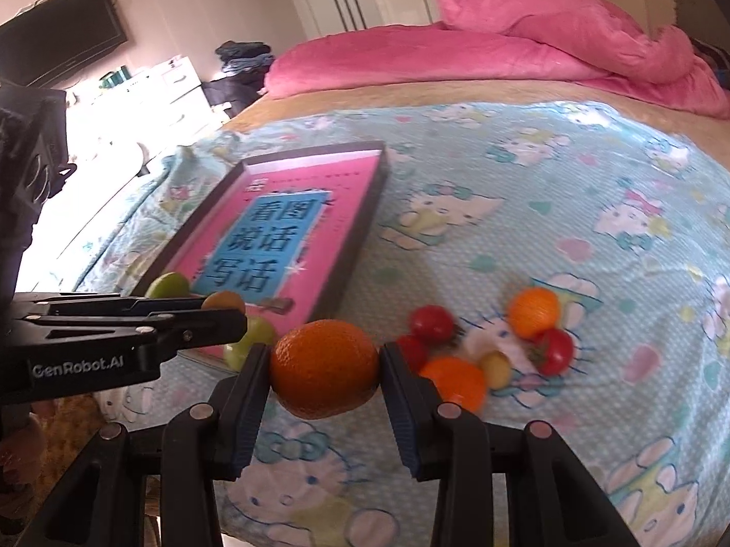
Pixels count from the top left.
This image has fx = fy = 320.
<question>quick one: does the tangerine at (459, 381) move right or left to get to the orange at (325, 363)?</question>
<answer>left</answer>
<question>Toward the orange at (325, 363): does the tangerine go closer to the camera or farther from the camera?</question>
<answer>closer</answer>
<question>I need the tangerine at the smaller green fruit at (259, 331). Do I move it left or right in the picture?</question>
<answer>left</answer>
